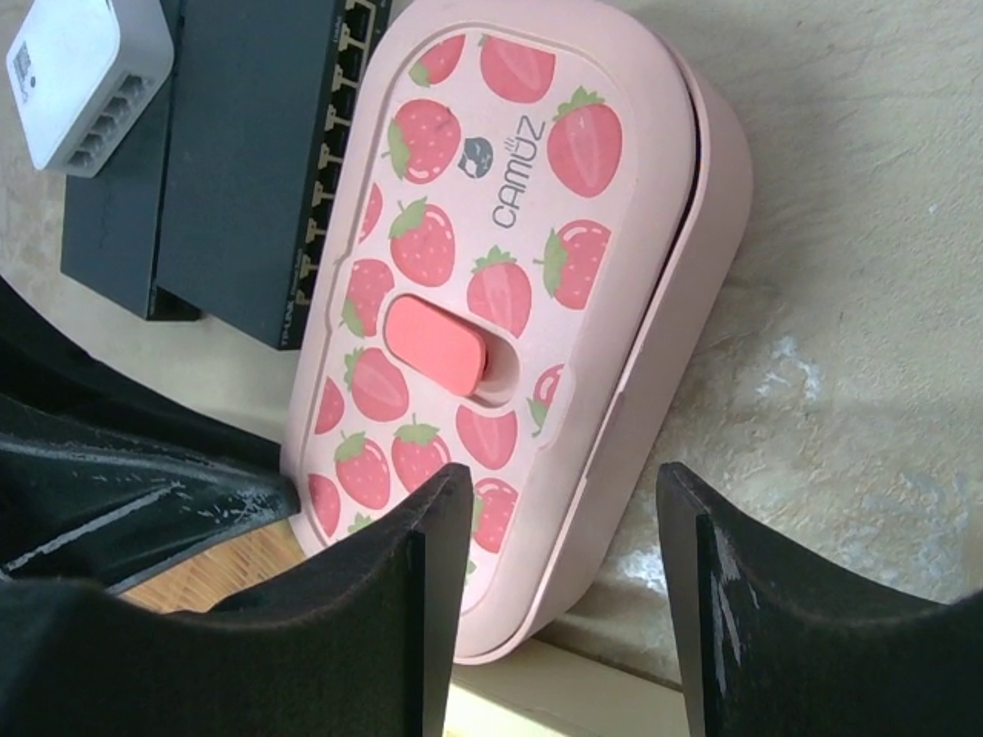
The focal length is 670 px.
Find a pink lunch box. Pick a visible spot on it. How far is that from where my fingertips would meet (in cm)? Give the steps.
Where the fingertips would meet: pixel (564, 496), depth ≈ 14.8 cm
Pink lunch box: pixel (544, 200), depth ≈ 16.1 cm
Forward = object depth - fingertip depth = 16.1 - 14.8 = 1.3 cm
Right of the fingertips ≈ -0.5 cm
Down from the fingertips ≈ -6.9 cm
Distance = √(forward² + right² + down²) = √(1.3² + (-0.5)² + (-6.9)²) = 7.0 cm
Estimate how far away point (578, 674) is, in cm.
21.3
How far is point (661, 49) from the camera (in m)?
0.147
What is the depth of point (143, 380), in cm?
37.8
